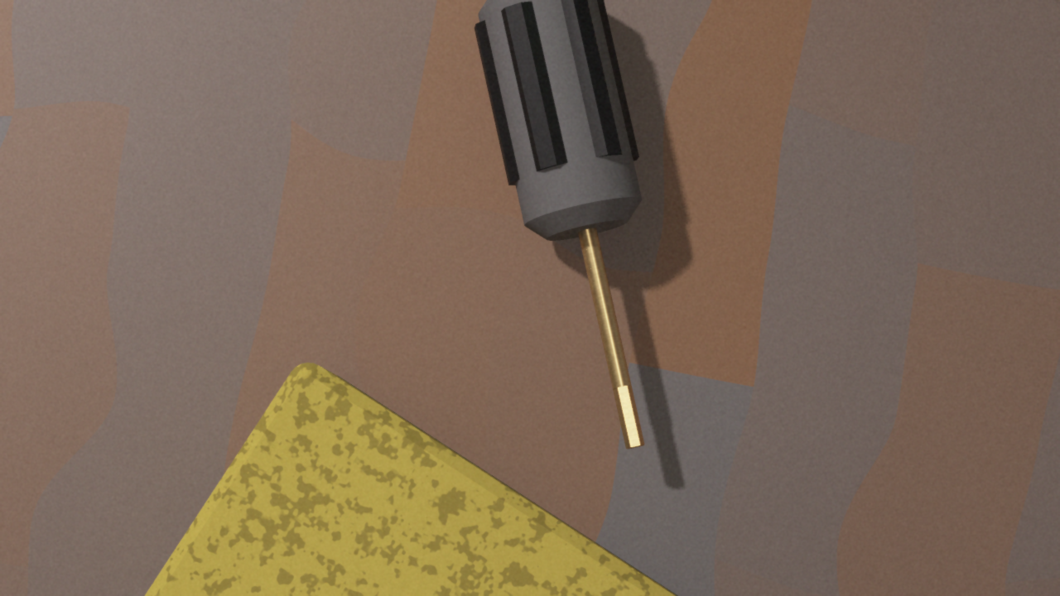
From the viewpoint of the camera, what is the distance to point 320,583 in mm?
311

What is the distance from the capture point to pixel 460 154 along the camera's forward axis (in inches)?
13.72

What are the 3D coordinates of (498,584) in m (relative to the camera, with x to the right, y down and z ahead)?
(-0.005, 0.043, 0.310)

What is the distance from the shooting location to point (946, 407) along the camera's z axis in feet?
1.12

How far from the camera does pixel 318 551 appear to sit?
31.1cm

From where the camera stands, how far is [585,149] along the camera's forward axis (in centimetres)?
32.8

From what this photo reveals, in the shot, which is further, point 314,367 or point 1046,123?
point 1046,123

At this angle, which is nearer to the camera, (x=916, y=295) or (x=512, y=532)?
(x=512, y=532)

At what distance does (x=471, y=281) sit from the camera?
13.64 inches

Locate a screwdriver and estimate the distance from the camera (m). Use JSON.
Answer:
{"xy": [566, 141], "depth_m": 0.328}

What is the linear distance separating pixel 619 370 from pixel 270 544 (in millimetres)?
63

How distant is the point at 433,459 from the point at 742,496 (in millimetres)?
59

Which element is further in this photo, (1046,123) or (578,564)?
(1046,123)

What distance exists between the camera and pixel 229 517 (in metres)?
0.31

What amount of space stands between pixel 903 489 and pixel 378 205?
100mm

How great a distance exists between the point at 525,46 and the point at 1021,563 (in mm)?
118

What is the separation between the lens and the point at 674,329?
0.34m

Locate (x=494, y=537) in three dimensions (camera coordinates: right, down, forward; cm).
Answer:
(-0.5, 3.6, 31.1)
